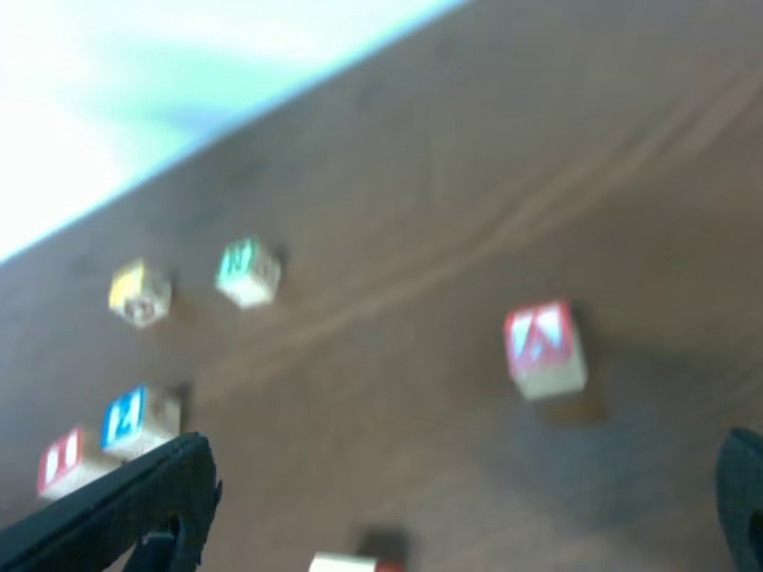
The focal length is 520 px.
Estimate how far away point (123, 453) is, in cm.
31.3
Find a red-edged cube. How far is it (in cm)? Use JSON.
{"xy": [75, 463], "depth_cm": 30.3}
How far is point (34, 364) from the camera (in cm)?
43.8
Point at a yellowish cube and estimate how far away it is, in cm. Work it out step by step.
Position in the image: (142, 291)
Edge pixels: (114, 275), (164, 315)
Size in the image = sqrt((164 - 114)**2 + (315 - 275)**2) = 64 px
True size ~ 5.0 cm
Depth = focal length * true size / size in the image = 520 * 5.0 / 64 = 40.6 cm
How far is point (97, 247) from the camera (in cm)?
51.9
